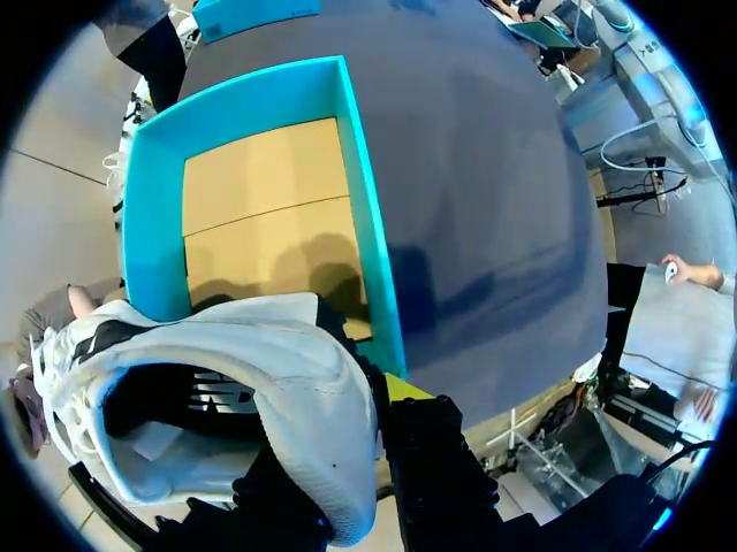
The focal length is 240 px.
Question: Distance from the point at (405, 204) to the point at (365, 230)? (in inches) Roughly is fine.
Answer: 5 inches

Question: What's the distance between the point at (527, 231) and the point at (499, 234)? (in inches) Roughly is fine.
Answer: 3 inches

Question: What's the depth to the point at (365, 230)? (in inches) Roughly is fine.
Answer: 10 inches

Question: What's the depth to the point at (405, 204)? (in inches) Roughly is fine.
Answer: 14 inches

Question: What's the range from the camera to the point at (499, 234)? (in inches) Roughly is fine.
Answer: 15 inches

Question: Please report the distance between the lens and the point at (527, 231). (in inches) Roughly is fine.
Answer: 15 inches

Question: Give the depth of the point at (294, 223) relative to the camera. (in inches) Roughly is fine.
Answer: 13 inches

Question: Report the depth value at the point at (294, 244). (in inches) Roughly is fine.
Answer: 13 inches

